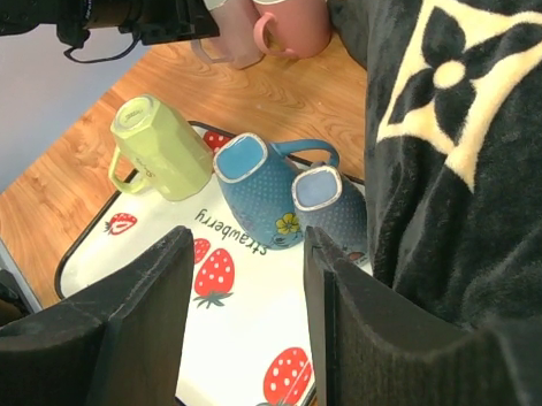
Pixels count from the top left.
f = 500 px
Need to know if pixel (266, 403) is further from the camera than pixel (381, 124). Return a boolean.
True
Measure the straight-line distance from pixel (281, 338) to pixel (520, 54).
30.2 centimeters.
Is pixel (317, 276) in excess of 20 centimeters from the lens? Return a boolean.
False
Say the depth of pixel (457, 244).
26.6 centimeters.
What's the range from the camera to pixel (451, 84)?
29.1 centimeters.
